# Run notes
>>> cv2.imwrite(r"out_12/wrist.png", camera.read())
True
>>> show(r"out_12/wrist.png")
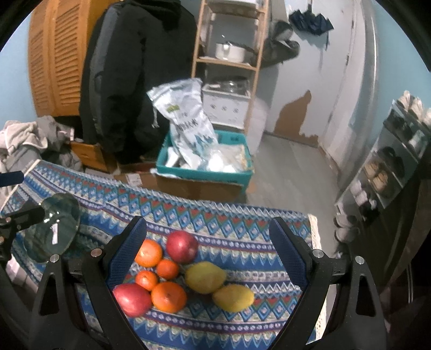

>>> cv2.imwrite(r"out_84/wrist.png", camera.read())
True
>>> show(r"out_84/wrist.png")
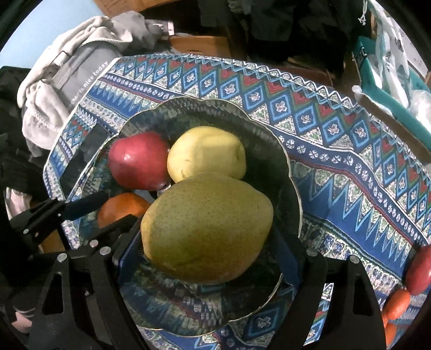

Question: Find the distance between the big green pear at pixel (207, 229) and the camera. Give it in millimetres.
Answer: 79

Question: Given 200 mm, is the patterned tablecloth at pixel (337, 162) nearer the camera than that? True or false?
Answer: True

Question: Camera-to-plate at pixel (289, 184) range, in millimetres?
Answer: 109

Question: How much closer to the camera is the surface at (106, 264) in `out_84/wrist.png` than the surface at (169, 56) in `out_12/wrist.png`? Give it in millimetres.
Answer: 489

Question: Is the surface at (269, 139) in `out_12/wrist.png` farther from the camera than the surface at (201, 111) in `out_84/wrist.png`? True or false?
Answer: True

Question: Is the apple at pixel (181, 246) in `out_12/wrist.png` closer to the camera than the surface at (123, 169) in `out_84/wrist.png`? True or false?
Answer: False

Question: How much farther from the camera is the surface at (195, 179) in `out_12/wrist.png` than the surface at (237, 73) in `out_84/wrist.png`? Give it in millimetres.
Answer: 390

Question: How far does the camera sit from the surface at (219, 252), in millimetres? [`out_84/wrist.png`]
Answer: 79

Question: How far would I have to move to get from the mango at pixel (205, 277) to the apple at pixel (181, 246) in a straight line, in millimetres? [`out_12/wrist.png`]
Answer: 77

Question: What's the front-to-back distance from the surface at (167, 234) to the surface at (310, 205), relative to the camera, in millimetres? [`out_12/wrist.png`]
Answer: 582

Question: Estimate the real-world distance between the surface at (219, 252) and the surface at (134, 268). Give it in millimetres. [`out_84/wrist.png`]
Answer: 50

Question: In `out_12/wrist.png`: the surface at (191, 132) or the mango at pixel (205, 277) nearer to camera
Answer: mango at pixel (205, 277)

